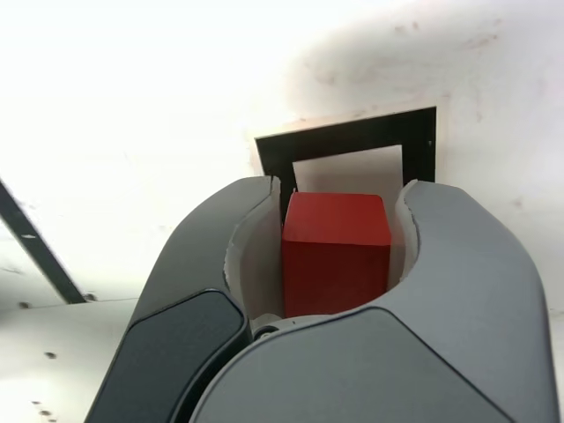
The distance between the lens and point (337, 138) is 19.0 centimetres.
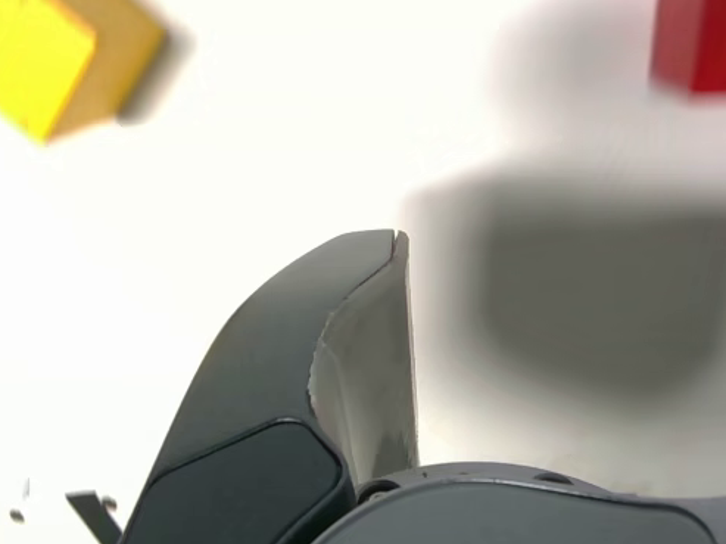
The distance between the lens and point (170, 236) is 23.2 centimetres.
